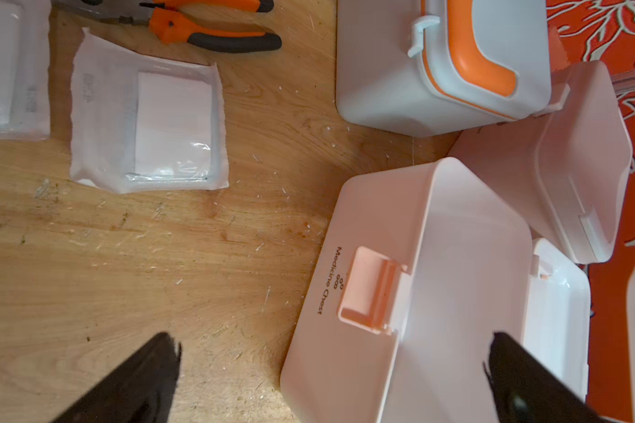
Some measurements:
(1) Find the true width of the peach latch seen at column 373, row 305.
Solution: ~1.7 inches
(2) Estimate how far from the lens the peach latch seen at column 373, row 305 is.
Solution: ~8.0 inches
